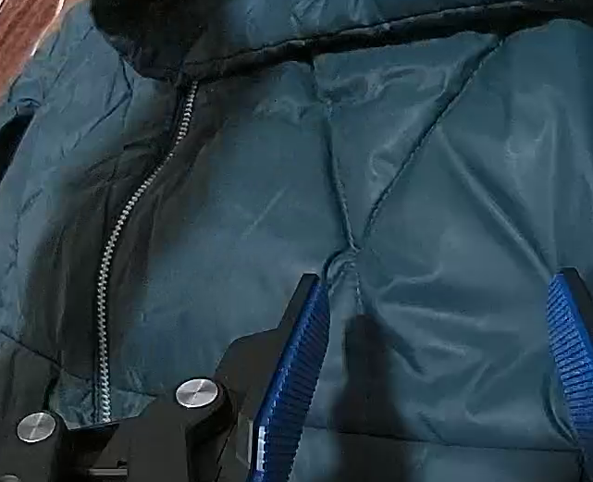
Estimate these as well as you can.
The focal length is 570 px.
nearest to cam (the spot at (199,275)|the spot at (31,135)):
spot at (199,275)
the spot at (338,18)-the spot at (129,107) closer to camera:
spot at (338,18)
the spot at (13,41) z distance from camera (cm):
80
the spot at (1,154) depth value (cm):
39
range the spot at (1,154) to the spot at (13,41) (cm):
53
